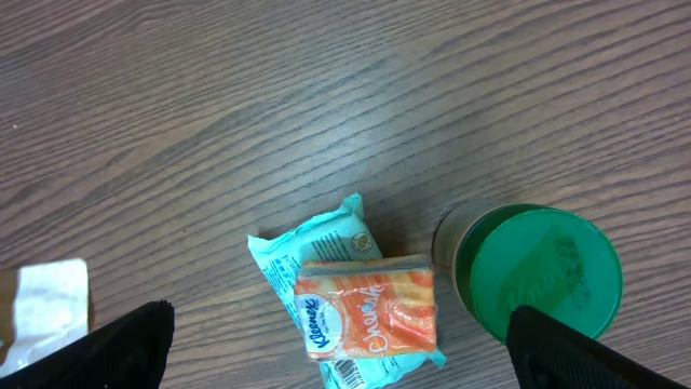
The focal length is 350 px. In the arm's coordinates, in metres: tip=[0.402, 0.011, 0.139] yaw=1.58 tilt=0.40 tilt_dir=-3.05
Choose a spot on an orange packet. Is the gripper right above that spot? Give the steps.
Orange packet: at (363, 300)
Spot straight below the gripper: (349, 247)
Gap right in the image ≈ 0.008 m
Gap up in the image ≈ -0.025 m
Image right, in the arm's axes = (cos(yaw), sin(yaw)) = (cos(1.58), sin(1.58)) = (-0.009, 1.000)
Image up, in the arm's axes = (-sin(yaw), cos(yaw)) = (-1.000, -0.009)
Move = gap right × image right + gap up × image up = 0.008 × (-0.009, 1.000) + (-0.025) × (-1.000, -0.009) = (0.025, 0.008) m
Target = tip + move = (0.402, 0.011) + (0.025, 0.008) = (0.427, 0.019) m
Distance to move = √(0.025² + 0.008²) = 0.026 m
Lined up (within 0.02 m)? 0.026 ≥ 0.02, so no
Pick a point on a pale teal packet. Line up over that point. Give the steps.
Pale teal packet: at (332, 238)
Spot straight below the gripper: (349, 247)
Gap right in the image ≈ -0.011 m
Gap up in the image ≈ 0.006 m
Image right, in the arm's axes = (cos(yaw), sin(yaw)) = (cos(1.58), sin(1.58)) = (-0.009, 1.000)
Image up, in the arm's axes = (-sin(yaw), cos(yaw)) = (-1.000, -0.009)
Move = gap right × image right + gap up × image up = -0.011 × (-0.009, 1.000) + 0.006 × (-1.000, -0.009) = (-0.006, -0.011) m
Target = tip + move = (0.402, 0.011) + (-0.006, -0.011) = (0.396, 0.000) m
Distance to move = √((-0.006)² + (-0.011)²) = 0.013 m
Lined up before moving (within 0.02 m)? 0.013 < 0.02, so yes
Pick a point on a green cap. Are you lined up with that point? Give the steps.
Green cap: at (545, 264)
Spot straight below the gripper: (349, 247)
Gap right in the image ≈ 0.087 m
Gap up in the image ≈ 0.003 m
Image right, in the arm's axes = (cos(yaw), sin(yaw)) = (cos(1.58), sin(1.58)) = (-0.009, 1.000)
Image up, in the arm's axes = (-sin(yaw), cos(yaw)) = (-1.000, -0.009)
Move = gap right × image right + gap up × image up = 0.087 × (-0.009, 1.000) + 0.003 × (-1.000, -0.009) = (-0.004, 0.087) m
Target = tip + move = (0.402, 0.011) + (-0.004, 0.087) = (0.398, 0.098) m
Distance to move = √((-0.004)² + 0.087²) = 0.087 m
Lined up (within 0.02 m)? 0.087 ≥ 0.02, so no
